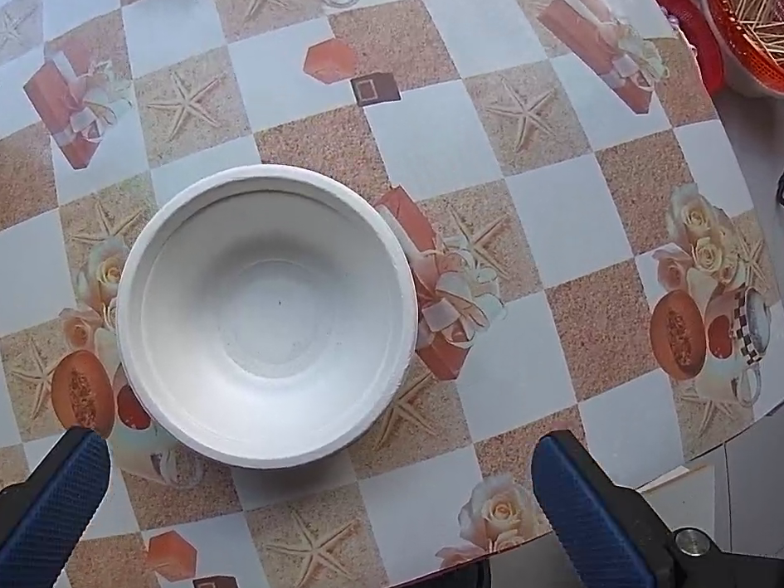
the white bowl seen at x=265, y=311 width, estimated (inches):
5
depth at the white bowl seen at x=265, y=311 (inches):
10
